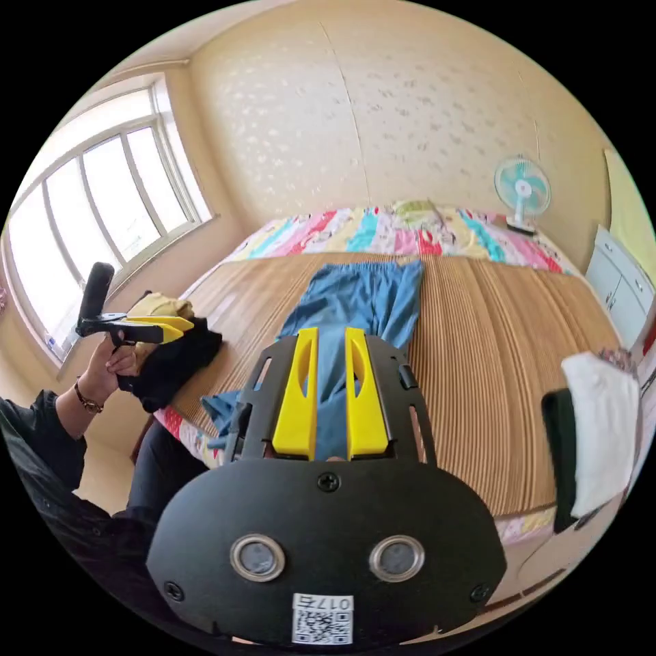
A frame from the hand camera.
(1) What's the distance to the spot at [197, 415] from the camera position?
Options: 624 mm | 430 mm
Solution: 430 mm
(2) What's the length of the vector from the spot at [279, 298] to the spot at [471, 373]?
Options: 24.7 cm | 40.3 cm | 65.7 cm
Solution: 65.7 cm
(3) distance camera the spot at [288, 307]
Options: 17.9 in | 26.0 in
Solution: 26.0 in
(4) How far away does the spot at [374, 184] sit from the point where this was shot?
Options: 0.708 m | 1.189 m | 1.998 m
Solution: 1.189 m
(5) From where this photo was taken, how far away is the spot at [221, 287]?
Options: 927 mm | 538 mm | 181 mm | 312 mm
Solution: 927 mm
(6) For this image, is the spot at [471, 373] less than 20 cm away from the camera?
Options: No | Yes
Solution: No
